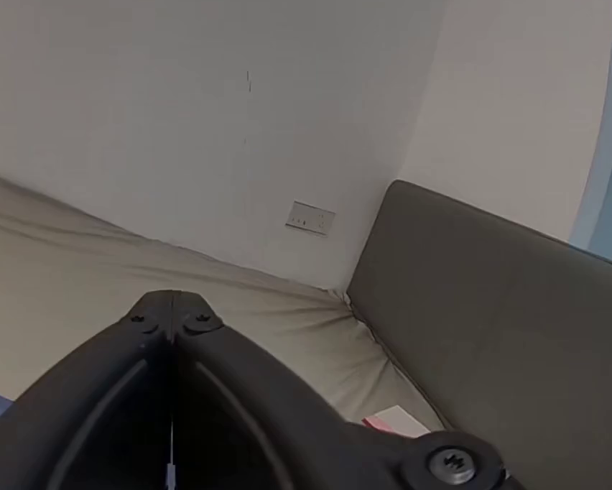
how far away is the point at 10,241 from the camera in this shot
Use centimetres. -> Depth: 89.4 centimetres.
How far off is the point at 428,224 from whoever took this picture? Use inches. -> The depth is 51.3 inches.
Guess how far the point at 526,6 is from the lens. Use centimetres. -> Its depth is about 105.5 centimetres.
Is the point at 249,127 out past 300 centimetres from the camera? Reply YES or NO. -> NO
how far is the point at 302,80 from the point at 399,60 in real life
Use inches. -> Best guess: 16.2 inches.
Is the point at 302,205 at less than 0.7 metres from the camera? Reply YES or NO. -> NO
